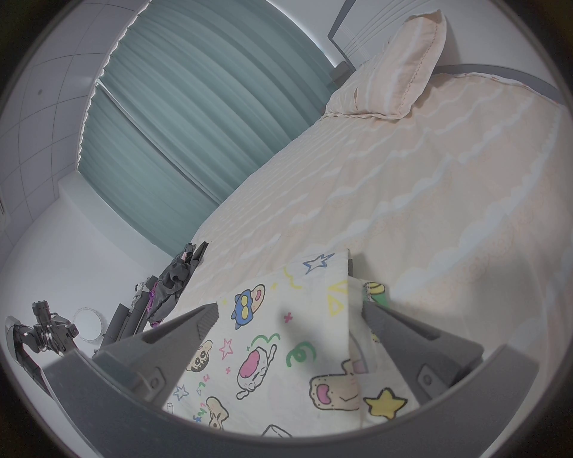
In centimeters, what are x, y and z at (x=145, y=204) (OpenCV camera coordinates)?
(-193.2, -33.5, 165.4)

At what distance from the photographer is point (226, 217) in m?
0.73

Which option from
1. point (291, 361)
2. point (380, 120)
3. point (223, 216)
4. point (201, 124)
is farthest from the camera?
point (201, 124)

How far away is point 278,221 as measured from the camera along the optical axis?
11.77 inches

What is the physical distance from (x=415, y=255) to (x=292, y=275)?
0.332 ft

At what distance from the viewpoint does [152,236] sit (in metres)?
1.99

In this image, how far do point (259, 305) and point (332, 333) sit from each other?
0.240 feet

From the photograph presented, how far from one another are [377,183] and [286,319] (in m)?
0.18

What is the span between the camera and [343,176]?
23.5cm

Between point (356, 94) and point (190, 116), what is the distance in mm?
1496

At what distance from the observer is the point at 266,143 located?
1.32 metres

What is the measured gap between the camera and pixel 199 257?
543 mm

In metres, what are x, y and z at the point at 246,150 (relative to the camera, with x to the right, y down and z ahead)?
(-0.378, -0.751, 1.351)

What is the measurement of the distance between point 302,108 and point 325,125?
2.601 ft

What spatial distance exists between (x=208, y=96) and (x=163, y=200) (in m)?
1.34

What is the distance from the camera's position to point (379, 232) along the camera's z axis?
13.4cm

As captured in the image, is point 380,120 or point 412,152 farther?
point 380,120

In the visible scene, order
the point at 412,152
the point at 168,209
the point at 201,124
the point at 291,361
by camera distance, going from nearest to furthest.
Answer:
1. the point at 291,361
2. the point at 412,152
3. the point at 201,124
4. the point at 168,209

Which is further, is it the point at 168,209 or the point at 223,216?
the point at 168,209

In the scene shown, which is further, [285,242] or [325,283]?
[285,242]

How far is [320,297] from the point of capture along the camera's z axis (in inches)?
3.74

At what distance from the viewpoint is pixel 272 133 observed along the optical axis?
126.3 centimetres

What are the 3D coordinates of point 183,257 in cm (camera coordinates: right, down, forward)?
(-47.2, 12.7, 62.1)
